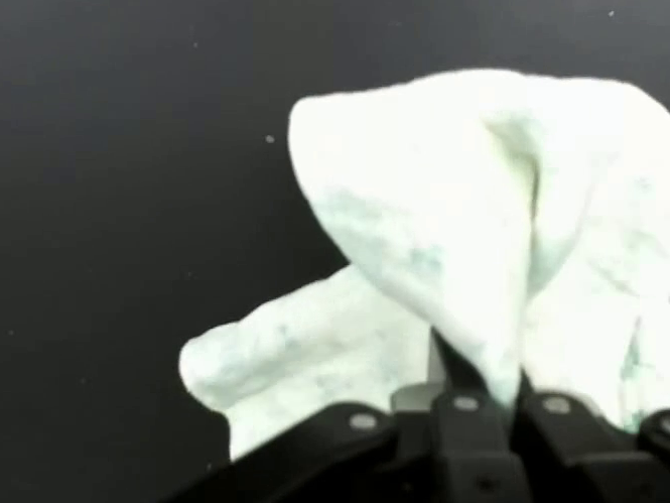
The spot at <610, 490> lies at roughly 0.095 meters from the camera.
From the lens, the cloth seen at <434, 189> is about 0.153 meters away.
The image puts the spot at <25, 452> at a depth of 0.260 meters.
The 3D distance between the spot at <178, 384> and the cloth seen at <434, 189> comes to 0.137 meters.
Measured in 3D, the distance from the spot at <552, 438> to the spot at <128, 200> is 0.169 meters.
